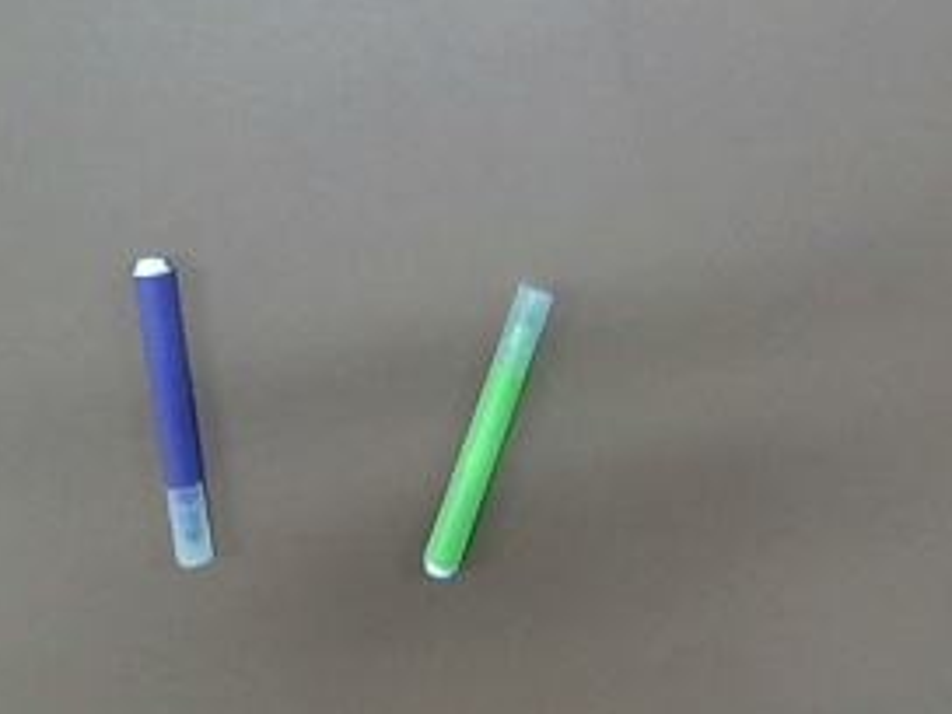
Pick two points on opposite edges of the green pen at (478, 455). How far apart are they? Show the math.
Real span ≈ 13.0 cm
Edge pixels: (436, 577), (537, 290)
Apparent span = √((537 − 436)² + (577 − 290)²) = 304 px
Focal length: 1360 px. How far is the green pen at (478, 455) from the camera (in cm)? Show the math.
Depth = focal length × real span / apparent span = 1360 × 13.0 / 304 = 58.2 cm
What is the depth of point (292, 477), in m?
0.582
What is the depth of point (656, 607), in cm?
60.1
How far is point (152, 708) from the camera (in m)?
0.600
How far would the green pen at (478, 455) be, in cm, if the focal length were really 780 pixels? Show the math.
Depth = focal length × real span / apparent span = 780 × 13.0 / 304 = 33.4 cm
